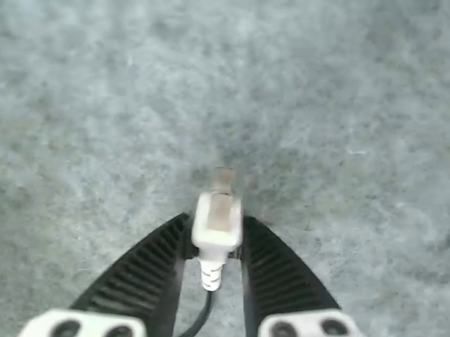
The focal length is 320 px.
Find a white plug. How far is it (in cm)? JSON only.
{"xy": [218, 221], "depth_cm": 10.1}
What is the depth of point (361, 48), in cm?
8.7
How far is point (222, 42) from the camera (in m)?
0.086
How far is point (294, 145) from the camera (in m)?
0.101
